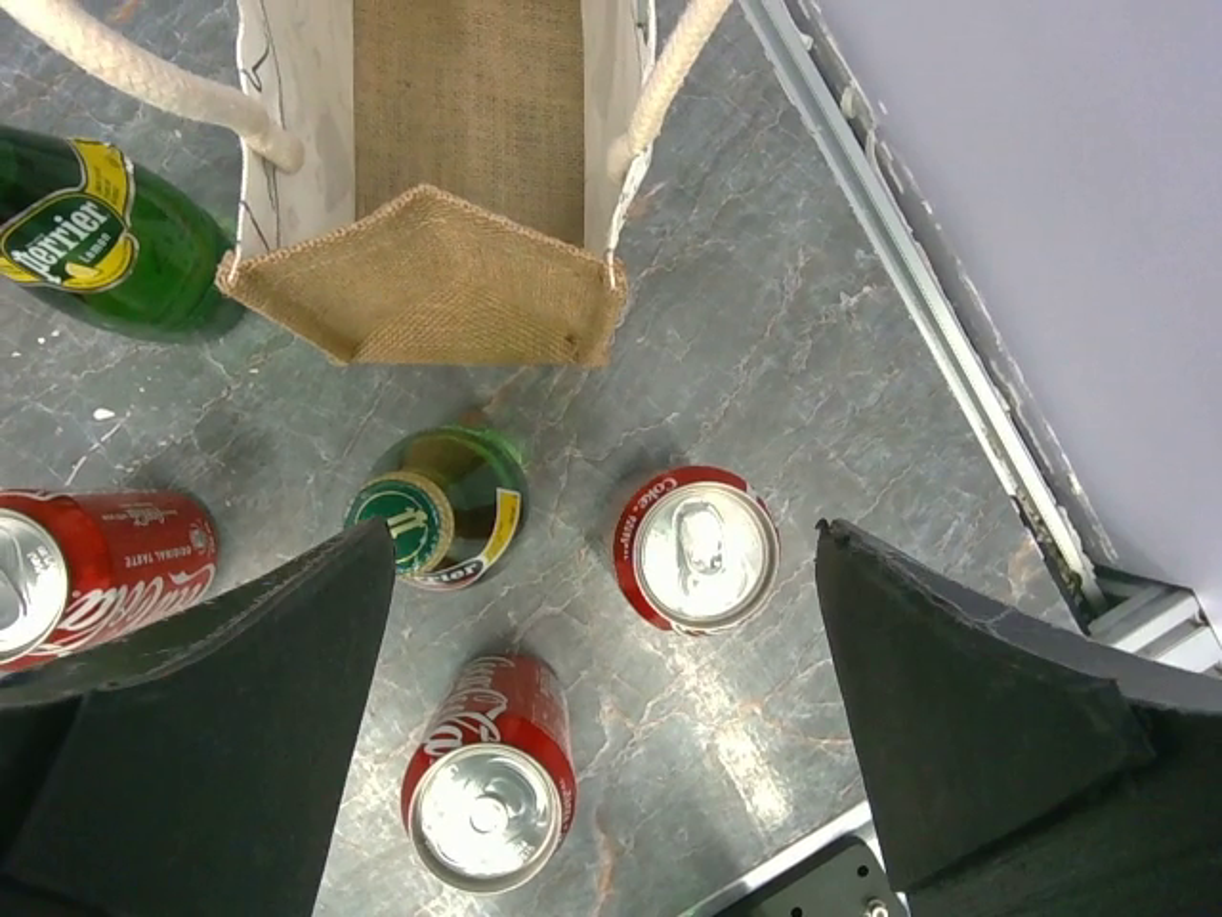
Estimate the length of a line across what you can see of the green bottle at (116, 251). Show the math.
Physical size: about 6.6 cm
Edge pixels: (104, 327), (131, 161)
Size in the image = sqrt((131 - 104)^2 + (327 - 161)^2) = 168 px
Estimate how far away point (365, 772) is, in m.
0.371
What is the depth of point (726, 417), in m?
0.390
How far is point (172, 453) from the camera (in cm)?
36.6
